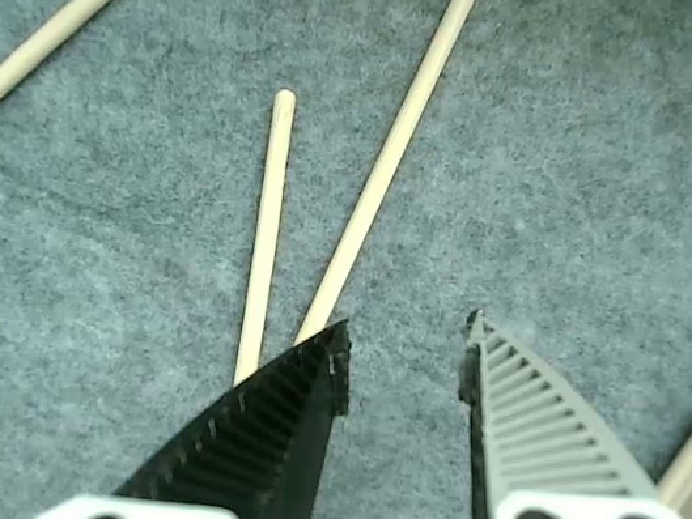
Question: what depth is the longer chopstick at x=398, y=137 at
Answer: 15.1cm

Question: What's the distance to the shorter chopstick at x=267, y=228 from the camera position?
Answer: 15.2cm

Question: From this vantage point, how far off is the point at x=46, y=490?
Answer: 15.9cm

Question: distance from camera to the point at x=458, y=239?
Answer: 15.6cm

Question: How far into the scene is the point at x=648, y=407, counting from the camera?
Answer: 16.2cm

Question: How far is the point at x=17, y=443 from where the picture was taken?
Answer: 15.8cm

